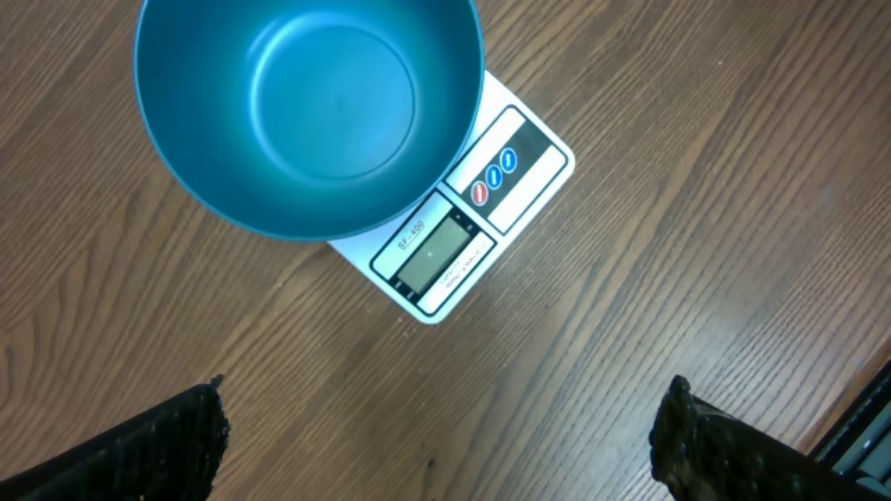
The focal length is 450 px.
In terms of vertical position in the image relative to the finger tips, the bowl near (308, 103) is further up.
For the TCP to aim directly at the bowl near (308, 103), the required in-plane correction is 85 millimetres to the left and 32 millimetres up.
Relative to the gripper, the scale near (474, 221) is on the right.
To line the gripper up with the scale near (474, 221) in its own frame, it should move 18 millimetres to the right and 42 millimetres down.
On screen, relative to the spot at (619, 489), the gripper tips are higher.
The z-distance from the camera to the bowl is 276 millimetres.
